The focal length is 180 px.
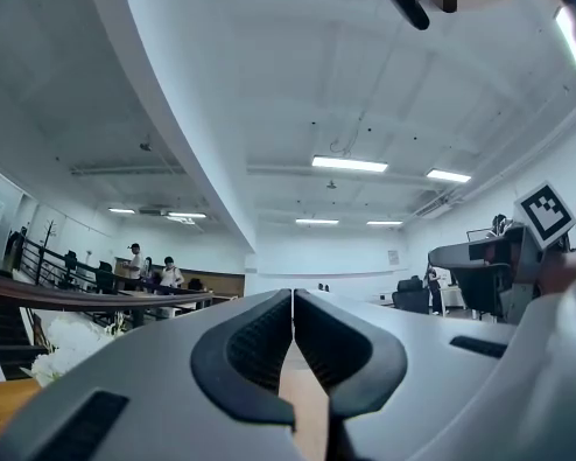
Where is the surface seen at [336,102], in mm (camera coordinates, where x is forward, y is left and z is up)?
(2322, -778, 2046)

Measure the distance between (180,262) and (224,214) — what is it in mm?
4437

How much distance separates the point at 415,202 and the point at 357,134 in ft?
13.180

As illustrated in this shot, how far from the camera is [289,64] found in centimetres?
178.9

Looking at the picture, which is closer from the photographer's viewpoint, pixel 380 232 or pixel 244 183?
pixel 244 183

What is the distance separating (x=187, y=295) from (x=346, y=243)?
18.653 feet

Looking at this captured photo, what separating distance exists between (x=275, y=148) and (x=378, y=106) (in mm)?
2105

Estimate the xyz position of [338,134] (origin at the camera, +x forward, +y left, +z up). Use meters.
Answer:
(2.974, -0.971, 1.813)

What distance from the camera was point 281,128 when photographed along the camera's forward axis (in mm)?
2873

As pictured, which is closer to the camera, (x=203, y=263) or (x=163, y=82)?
(x=163, y=82)

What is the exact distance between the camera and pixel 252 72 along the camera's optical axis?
1.886 meters

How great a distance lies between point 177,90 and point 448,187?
236.98 inches

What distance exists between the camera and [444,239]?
4777 millimetres

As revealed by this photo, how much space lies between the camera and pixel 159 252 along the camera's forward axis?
5.753m

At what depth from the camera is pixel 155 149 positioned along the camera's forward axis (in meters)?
3.005

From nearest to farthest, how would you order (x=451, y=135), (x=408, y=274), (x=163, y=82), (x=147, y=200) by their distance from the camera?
(x=163, y=82), (x=451, y=135), (x=147, y=200), (x=408, y=274)

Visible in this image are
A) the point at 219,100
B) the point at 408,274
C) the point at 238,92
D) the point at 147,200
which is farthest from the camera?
the point at 408,274

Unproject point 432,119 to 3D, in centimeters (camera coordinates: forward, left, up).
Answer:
(237.9, -278.3, 205.0)

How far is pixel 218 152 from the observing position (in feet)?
6.548

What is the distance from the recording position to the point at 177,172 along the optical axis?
359.5cm

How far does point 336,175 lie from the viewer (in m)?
3.822

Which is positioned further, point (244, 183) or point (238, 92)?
point (244, 183)

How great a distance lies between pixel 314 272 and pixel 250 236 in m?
2.650
